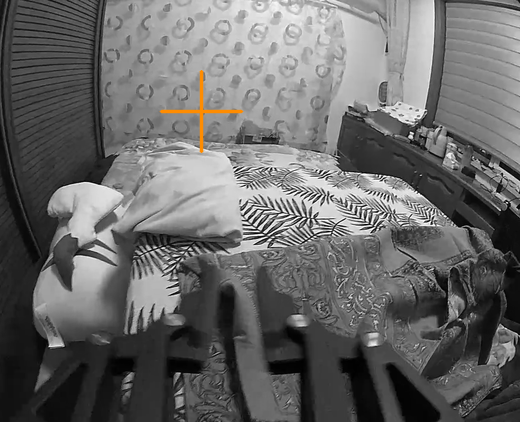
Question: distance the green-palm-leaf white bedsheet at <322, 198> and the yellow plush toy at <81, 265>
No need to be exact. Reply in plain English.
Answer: The vector from the green-palm-leaf white bedsheet at <322, 198> to the yellow plush toy at <81, 265> has a length of 17 inches.

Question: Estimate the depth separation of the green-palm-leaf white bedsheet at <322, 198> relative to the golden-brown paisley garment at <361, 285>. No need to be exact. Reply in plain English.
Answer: The green-palm-leaf white bedsheet at <322, 198> is farther from the camera than the golden-brown paisley garment at <361, 285> by 8 inches.

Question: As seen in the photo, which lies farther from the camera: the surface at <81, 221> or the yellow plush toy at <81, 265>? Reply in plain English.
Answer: Seen from the camera, of the surface at <81, 221> and the yellow plush toy at <81, 265> the further one is the surface at <81, 221>.

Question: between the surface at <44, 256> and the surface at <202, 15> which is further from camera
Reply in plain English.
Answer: For the surface at <44, 256> versus the surface at <202, 15>, the deeper object is the surface at <202, 15>.

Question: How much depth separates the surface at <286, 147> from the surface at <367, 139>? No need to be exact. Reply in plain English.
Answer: From the viewpoint, the surface at <367, 139> is farther than the surface at <286, 147> by approximately 13 inches.

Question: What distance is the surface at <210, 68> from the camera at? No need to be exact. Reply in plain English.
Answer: From the lens, the surface at <210, 68> is about 70 inches away.

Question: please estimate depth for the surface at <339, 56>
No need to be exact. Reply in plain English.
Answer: The surface at <339, 56> has a depth from the camera of 75 inches.

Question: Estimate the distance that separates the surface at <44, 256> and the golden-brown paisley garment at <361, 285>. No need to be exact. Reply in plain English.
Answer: The golden-brown paisley garment at <361, 285> lies at a distance from the surface at <44, 256> of about 33 inches.

